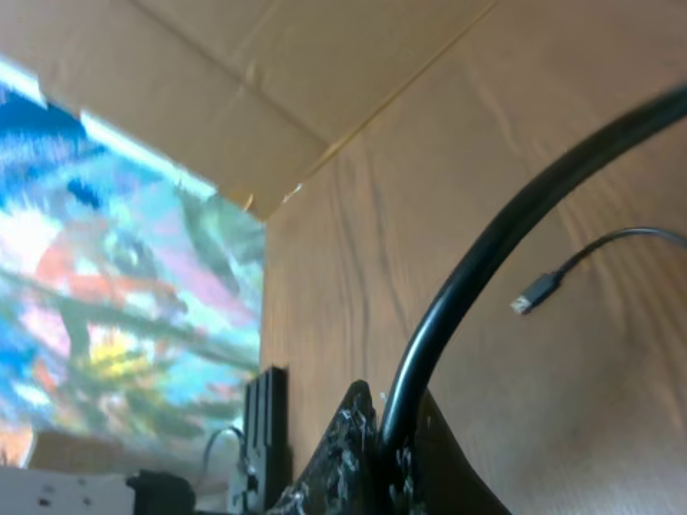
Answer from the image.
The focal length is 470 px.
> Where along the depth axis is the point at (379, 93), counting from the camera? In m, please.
about 0.73 m
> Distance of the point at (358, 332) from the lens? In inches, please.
about 21 in
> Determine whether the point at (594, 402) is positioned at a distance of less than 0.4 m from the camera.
yes
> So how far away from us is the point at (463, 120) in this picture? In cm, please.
about 57 cm
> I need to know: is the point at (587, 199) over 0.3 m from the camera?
yes
